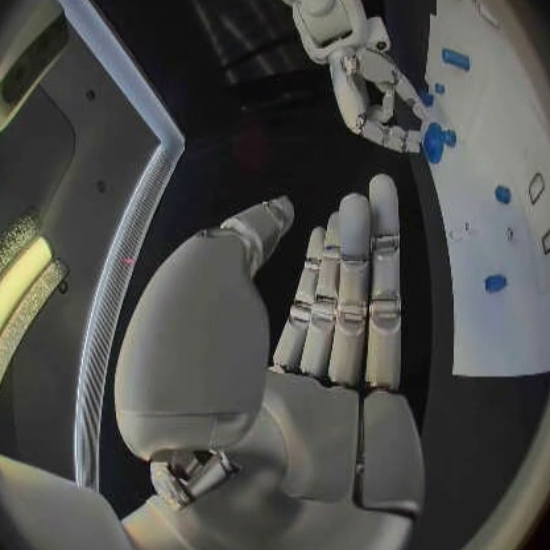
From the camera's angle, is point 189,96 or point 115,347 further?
point 189,96

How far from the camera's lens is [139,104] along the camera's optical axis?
1102mm

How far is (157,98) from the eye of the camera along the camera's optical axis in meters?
1.158

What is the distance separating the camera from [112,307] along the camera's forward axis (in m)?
0.968

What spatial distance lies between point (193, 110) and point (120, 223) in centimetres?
124.5

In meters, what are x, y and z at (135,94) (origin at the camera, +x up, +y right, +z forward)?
(1.405, -1.332, 1.018)

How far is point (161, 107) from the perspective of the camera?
48.03 inches

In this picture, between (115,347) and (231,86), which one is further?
(231,86)

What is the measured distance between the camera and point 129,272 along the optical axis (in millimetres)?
1111

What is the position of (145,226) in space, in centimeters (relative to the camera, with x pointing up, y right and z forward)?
(33.4, -111.6, 125.9)

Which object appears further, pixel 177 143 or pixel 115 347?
pixel 177 143

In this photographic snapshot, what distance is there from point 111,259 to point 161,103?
4.293 feet

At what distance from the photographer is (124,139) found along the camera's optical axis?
3.556ft

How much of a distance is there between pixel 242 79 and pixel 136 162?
119.2 centimetres

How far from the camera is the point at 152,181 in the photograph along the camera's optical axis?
52.45 inches

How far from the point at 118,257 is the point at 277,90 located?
5.808 ft

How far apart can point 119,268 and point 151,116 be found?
1263 mm

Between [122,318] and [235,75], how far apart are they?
1.994 metres

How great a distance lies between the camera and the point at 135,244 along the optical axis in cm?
116.8

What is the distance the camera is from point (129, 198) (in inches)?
45.90

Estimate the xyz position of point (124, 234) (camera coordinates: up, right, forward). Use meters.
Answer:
(0.258, -1.212, 1.099)
